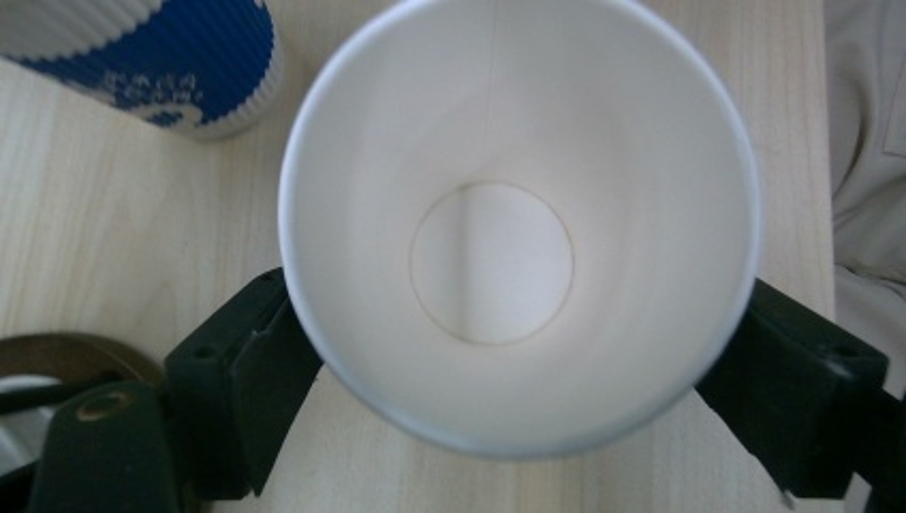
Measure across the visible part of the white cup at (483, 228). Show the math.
True size ≈ 6.9 cm
Opposite edges: (280, 228), (757, 228)
Apparent size = 757 − 280 = 477 px
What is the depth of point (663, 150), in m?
0.080
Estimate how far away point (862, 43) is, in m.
0.254
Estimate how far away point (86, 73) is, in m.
0.114
